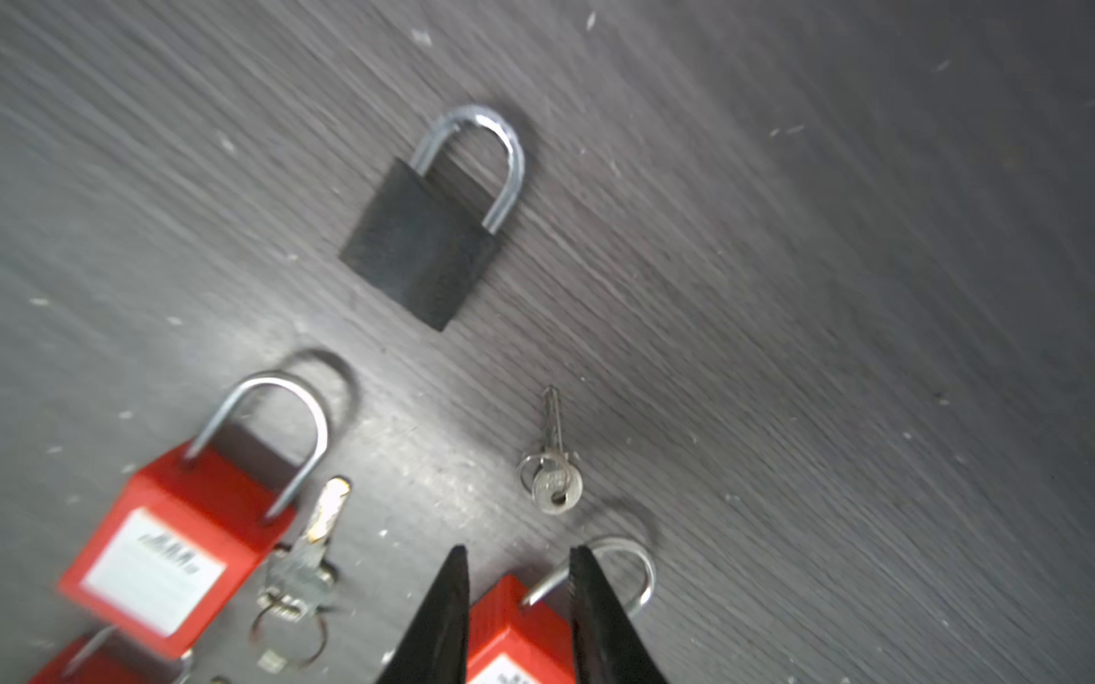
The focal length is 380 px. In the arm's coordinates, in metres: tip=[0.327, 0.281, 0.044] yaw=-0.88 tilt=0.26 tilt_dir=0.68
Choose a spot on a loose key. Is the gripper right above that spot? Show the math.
Loose key: pixel (554, 473)
Going straight down, the gripper lands at: (518, 487)
Error right in the image ~ 0.012 m
Error up in the image ~ 0.005 m
Image right, in the arm's axes = (cos(yaw), sin(yaw)) = (cos(-0.88), sin(-0.88)) = (0.637, -0.771)
Image up, in the arm's axes = (-sin(yaw), cos(yaw)) = (0.771, 0.637)
Move = error right * image right + error up * image up = 0.012 * (0.637, -0.771) + 0.005 * (0.771, 0.637) = (0.011, -0.006) m
Goal = tip + move = (0.327, 0.281) + (0.011, -0.006) = (0.338, 0.275) m
Distance to move = sqrt(0.011**2 + (-0.006)**2) = 0.013 m
Lined up (within 0.02 m)? 0.013 < 0.02, so yes
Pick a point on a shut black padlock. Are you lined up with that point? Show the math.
Shut black padlock: pixel (426, 243)
Going straight down, the gripper lands at: (518, 487)
Error right in the image ~ -0.023 m
Error up in the image ~ 0.072 m
Image right, in the arm's axes = (cos(yaw), sin(yaw)) = (cos(-0.88), sin(-0.88)) = (0.637, -0.771)
Image up, in the arm's axes = (-sin(yaw), cos(yaw)) = (0.771, 0.637)
Move = error right * image right + error up * image up = -0.023 * (0.637, -0.771) + 0.072 * (0.771, 0.637) = (0.041, 0.064) m
Goal = tip + move = (0.327, 0.281) + (0.041, 0.064) = (0.368, 0.345) m
Distance to move = sqrt(0.041**2 + 0.064**2) = 0.076 m
Lined up (within 0.02 m)? 0.076 >= 0.02, so no
